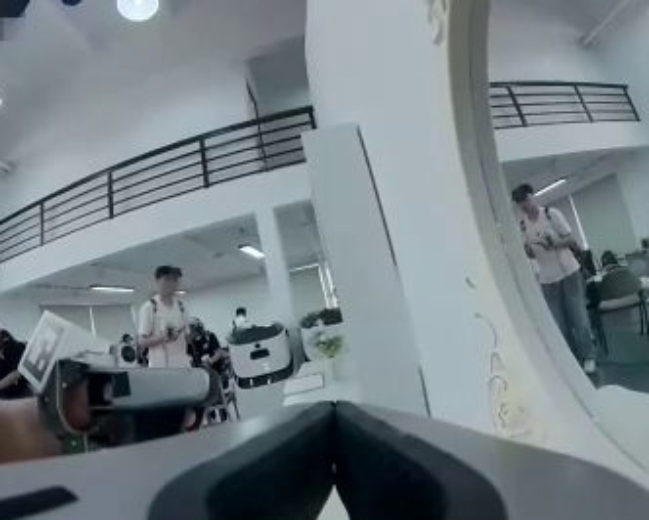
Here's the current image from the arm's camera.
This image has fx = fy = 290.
railed balcony position in the image ... <151, 188>
camera-nearest of the surface at <421, 104> and the surface at <255, 104> ... The surface at <421, 104>.
